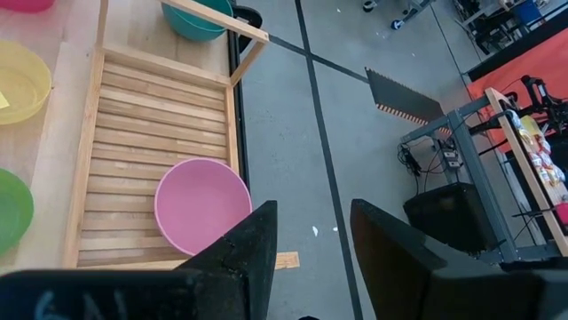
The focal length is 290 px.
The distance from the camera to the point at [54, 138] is 0.41 m.
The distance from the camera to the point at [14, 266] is 0.34 m.
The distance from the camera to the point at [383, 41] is 3.44 m.
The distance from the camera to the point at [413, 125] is 3.02 m.
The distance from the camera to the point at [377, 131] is 2.58 m.
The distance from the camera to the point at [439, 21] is 5.27 m.
